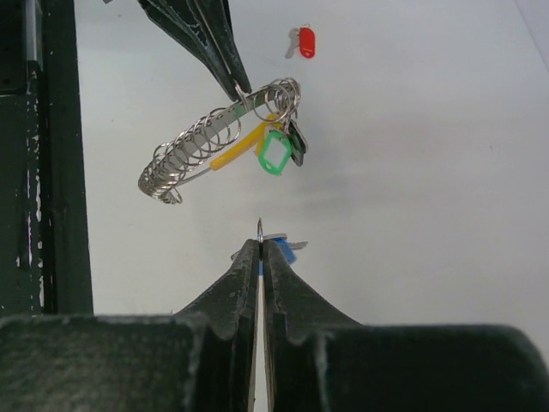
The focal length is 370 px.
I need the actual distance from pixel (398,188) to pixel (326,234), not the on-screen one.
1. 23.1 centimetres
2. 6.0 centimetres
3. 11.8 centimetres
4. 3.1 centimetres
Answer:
3. 11.8 centimetres
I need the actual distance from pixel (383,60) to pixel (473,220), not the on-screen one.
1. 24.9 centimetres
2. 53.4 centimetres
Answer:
1. 24.9 centimetres
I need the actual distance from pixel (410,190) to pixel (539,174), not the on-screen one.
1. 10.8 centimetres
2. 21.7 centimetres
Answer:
2. 21.7 centimetres
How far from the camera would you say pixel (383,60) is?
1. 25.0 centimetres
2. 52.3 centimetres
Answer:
2. 52.3 centimetres
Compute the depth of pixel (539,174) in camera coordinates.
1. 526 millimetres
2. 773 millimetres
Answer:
1. 526 millimetres
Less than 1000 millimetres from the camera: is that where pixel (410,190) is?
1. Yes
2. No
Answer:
1. Yes
